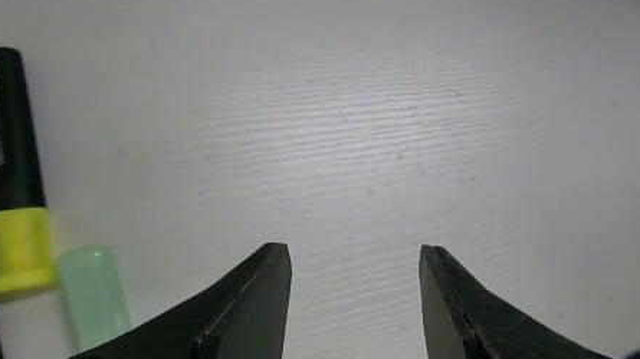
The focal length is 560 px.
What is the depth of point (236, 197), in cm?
26.6
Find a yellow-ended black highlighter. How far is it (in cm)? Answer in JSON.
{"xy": [5, 175], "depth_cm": 22.8}
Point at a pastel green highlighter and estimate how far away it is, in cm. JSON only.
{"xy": [88, 273], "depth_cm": 23.5}
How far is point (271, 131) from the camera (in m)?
0.275
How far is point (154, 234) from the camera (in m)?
0.253
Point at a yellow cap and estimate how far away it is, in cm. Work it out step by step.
Position in the image: (12, 237)
Endpoints: (8, 210), (19, 291)
Size in pixels = √((19 − 8)² + (291 − 210)²) = 82 px
Actual size ≈ 3.3 cm
Distance from the camera = focal length × actual size / size in pixels = 560 × 3.3 / 82 = 22.5 cm
